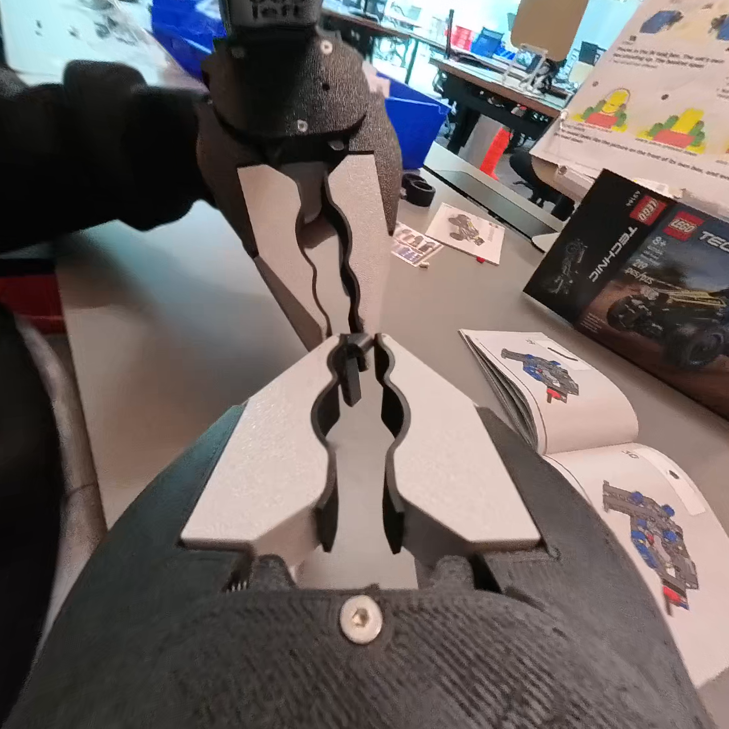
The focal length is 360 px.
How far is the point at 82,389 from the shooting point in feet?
0.679

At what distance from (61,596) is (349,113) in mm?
256

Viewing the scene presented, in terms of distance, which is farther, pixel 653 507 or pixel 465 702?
pixel 653 507

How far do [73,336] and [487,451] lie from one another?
26.6 centimetres

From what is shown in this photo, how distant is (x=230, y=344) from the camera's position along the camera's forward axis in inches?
10.31

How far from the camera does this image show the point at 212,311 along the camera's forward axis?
28.1 cm

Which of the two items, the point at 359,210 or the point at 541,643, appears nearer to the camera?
the point at 541,643

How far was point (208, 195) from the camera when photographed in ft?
0.811

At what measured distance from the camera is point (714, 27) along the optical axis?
40.2 cm

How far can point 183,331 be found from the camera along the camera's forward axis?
0.848ft

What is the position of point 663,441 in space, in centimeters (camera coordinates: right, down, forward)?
(25.6, 6.6, 31.0)

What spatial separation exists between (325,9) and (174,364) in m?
3.507

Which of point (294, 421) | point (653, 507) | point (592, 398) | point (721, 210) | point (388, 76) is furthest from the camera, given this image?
point (388, 76)

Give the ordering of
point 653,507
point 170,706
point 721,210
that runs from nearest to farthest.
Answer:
point 170,706 → point 653,507 → point 721,210

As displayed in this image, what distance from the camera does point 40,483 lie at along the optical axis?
17.4 cm

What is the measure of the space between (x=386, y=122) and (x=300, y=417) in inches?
6.27

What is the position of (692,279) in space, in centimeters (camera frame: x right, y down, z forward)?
(29.3, -7.6, 32.6)

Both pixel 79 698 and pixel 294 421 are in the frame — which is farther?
pixel 294 421

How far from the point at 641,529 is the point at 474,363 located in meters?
0.160

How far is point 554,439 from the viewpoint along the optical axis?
26.5cm

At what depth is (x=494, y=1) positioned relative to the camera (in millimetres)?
4596

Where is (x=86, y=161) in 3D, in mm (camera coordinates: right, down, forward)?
(-174, -126, 223)

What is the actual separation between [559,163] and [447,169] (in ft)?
0.992
